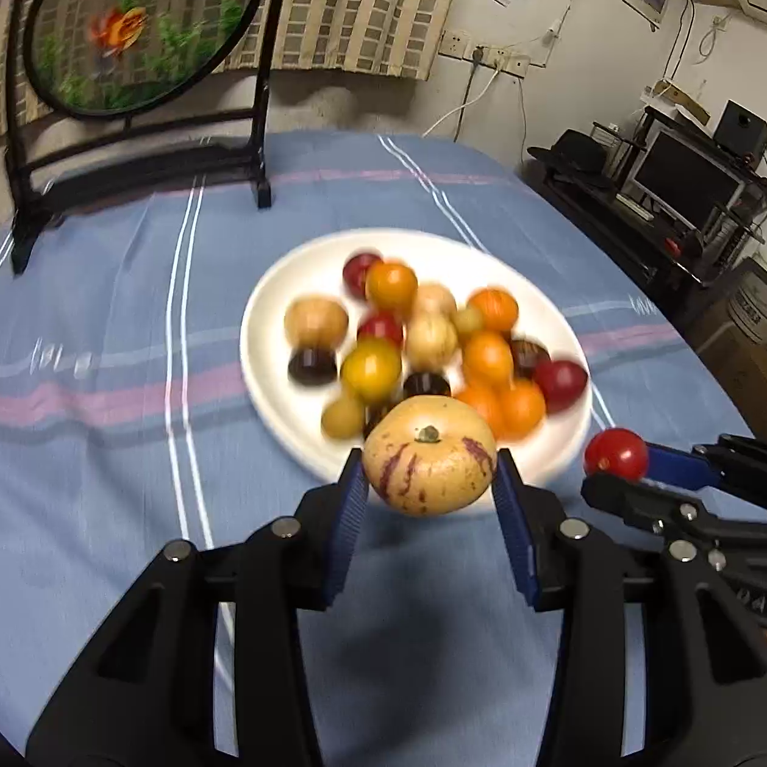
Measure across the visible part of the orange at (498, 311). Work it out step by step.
True size ≈ 3.9 cm
Opposite edges: (480, 289), (511, 328)
Size in pixels = √((511 − 480)² + (328 − 289)²) = 50 px
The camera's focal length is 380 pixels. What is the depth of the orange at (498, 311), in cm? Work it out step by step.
Depth = focal length × true size / size in pixels = 380 × 3.9 / 50 = 29.6 cm
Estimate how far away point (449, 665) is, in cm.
14.7
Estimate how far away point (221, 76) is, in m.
0.66
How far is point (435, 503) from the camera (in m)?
0.10
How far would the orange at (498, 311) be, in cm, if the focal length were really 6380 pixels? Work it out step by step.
Depth = focal length × true size / size in pixels = 6380 × 3.9 / 50 = 497.6 cm
